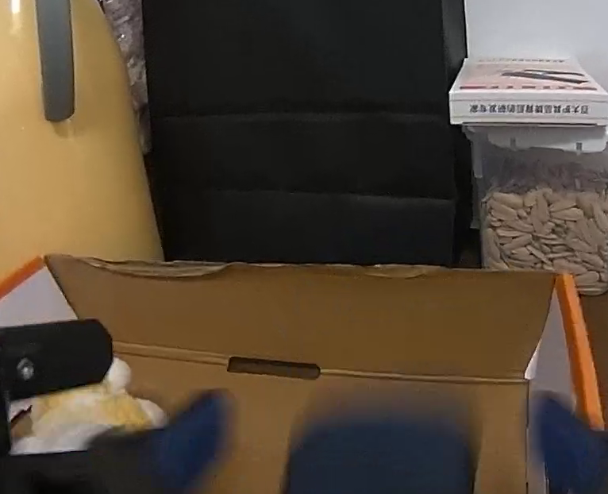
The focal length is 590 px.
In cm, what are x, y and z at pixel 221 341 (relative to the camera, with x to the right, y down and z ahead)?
(-5.1, 5.7, 35.4)

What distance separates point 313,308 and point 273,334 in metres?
0.03

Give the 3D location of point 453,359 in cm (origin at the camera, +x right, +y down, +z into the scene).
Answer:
(8.0, 6.1, 30.8)

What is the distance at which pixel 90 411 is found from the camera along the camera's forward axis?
0.23m

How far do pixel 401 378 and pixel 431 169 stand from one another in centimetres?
15.6

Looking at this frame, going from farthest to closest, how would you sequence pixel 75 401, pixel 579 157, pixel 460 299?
pixel 579 157 → pixel 460 299 → pixel 75 401

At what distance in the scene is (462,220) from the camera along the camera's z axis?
0.42 meters

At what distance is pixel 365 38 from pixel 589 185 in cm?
18.1

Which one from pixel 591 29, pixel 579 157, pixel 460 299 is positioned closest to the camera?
pixel 460 299

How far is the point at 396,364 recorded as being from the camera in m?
0.32

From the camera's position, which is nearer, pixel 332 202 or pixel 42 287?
pixel 42 287

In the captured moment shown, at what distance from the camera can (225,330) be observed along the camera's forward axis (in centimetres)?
34.9

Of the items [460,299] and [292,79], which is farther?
[292,79]

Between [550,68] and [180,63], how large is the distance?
28.8cm

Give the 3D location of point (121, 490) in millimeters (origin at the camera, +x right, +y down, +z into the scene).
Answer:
(-26, 33, 74)

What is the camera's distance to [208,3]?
431mm

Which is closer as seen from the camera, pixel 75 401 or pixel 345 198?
pixel 75 401

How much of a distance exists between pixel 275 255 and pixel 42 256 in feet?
0.62

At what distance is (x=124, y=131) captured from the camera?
1.321 feet

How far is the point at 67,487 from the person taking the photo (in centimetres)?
7.7

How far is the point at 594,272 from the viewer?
37.1 centimetres

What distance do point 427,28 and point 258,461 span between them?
283mm

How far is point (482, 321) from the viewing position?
0.29m
